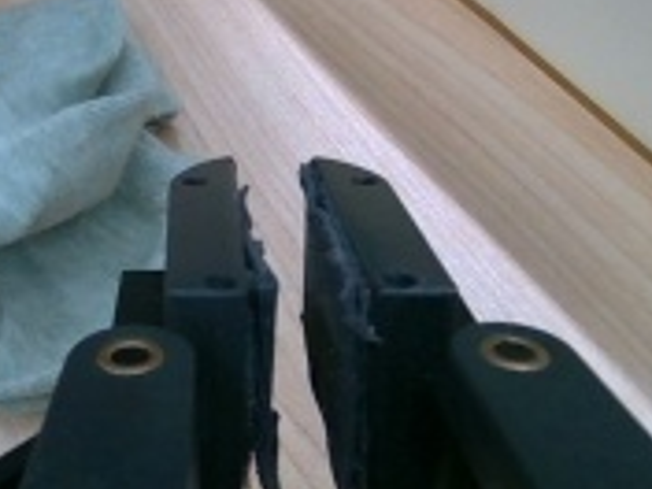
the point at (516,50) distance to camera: 21.5cm
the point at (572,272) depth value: 18.7cm
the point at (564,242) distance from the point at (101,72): 11.0cm
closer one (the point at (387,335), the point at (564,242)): the point at (387,335)
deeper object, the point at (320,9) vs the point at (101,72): the point at (320,9)
